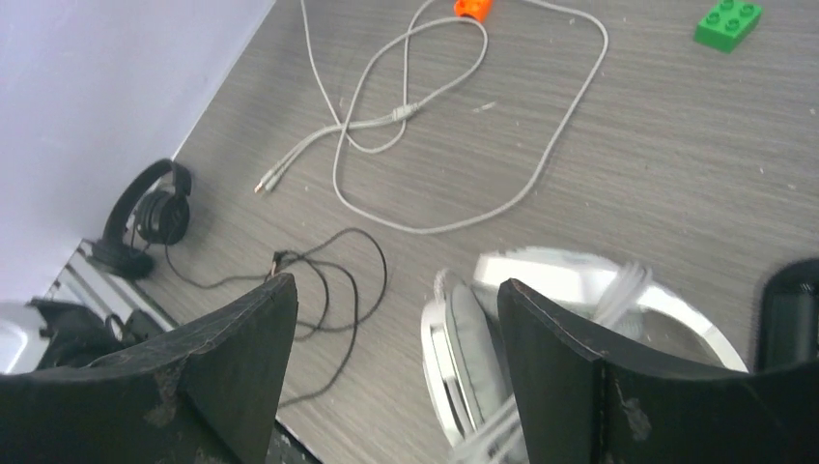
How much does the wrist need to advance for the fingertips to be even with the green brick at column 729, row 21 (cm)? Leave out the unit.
27.0
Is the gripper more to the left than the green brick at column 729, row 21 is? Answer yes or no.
yes
